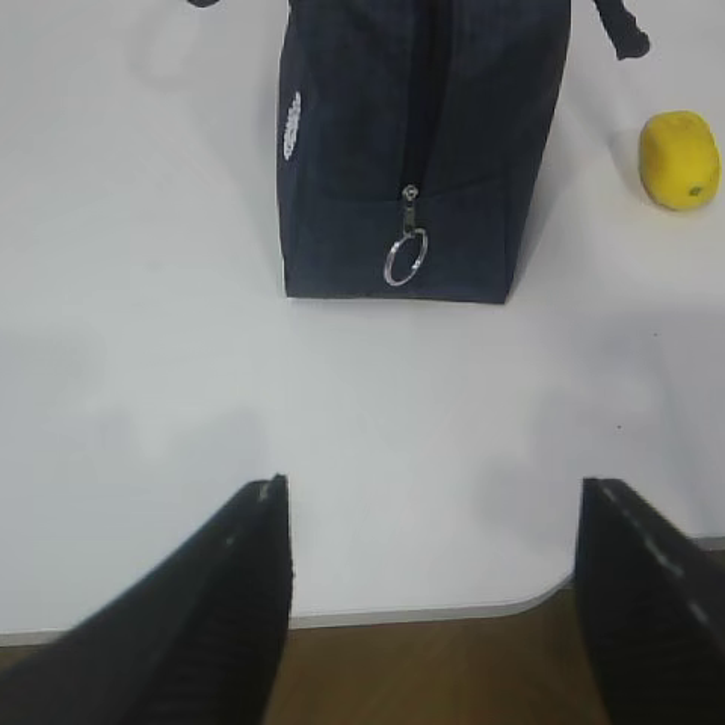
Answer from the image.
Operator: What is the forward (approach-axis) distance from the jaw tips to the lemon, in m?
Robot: 0.373
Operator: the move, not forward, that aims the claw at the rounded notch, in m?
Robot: right 0.052, then down 0.160
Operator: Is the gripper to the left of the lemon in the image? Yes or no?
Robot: Yes.
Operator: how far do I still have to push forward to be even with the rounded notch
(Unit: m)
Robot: 0.177
